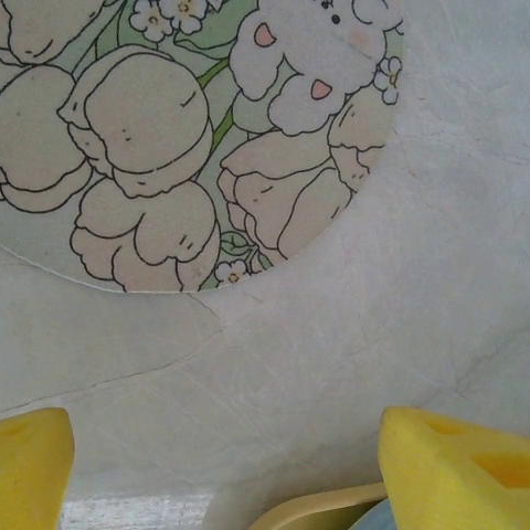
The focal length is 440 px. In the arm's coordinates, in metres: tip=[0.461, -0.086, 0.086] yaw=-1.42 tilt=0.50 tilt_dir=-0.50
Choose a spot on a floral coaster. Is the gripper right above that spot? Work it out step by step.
Floral coaster: at (155, 146)
Spot straight below the gripper: (167, 356)
Gap right in the image ≈ -0.004 m
Gap up in the image ≈ 0.071 m
Image right, in the arm's axes = (cos(yaw), sin(yaw)) = (cos(-1.42), sin(-1.42)) = (0.150, -0.989)
Image up, in the arm's axes = (-sin(yaw), cos(yaw)) = (0.989, 0.150)
Move = gap right × image right + gap up × image up = -0.004 × (0.150, -0.989) + 0.071 × (0.989, 0.150) = (0.070, 0.015) m
New position = tip + move = (0.461, -0.086) + (0.070, 0.015) = (0.531, -0.071) m
Length of the move = √(0.070² + 0.015²) = 0.072 m
Lined up (within 0.02 m)? 0.072 ≥ 0.02, so no
